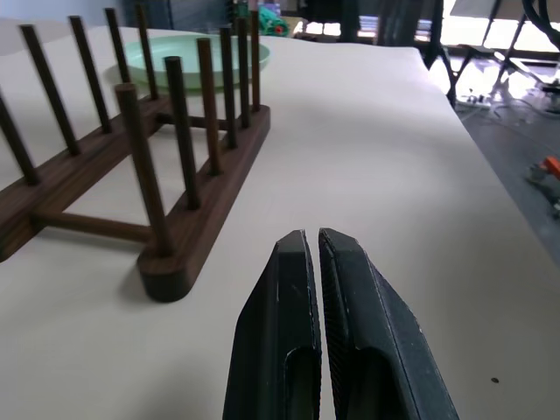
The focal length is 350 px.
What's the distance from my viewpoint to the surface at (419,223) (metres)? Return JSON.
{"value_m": 0.226}
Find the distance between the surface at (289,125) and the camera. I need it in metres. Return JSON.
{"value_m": 0.346}
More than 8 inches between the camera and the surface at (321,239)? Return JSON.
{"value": false}
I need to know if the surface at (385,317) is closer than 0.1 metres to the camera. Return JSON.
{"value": true}
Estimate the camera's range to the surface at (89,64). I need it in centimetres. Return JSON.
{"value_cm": 25.4}
